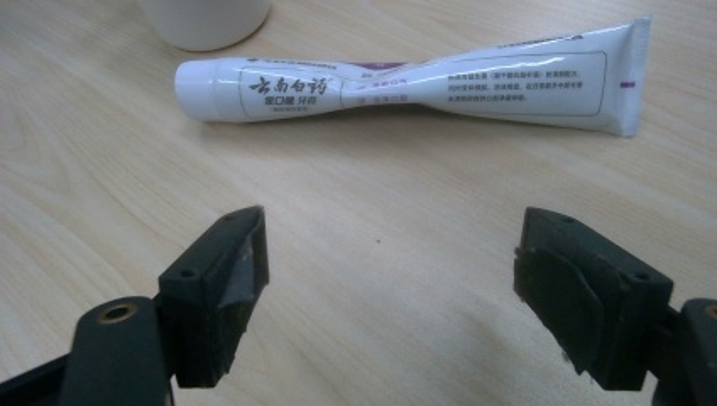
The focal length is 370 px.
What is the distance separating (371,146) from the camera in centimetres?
16.6

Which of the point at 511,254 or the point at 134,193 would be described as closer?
the point at 511,254

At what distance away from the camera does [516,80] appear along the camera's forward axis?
145 millimetres

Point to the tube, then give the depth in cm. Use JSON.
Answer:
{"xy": [406, 83], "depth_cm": 14.7}

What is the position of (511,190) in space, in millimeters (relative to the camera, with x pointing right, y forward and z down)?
(62, 148, -5)

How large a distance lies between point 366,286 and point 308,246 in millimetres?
28

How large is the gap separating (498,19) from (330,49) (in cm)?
9.5

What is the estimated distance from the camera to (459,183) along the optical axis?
0.499 ft

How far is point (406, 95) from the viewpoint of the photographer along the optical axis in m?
0.148

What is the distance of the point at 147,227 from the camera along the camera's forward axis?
6.10 inches

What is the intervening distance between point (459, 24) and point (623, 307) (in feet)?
0.604

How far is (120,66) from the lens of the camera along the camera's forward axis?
21.3 centimetres

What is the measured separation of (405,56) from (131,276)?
164 millimetres

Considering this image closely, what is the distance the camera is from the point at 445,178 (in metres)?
0.154

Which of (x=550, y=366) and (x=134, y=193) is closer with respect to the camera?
(x=550, y=366)

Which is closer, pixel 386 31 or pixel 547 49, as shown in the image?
pixel 547 49

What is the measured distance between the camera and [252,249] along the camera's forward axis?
0.088 m

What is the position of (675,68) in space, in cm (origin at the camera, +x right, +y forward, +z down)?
(15.1, 17.4, -6.4)
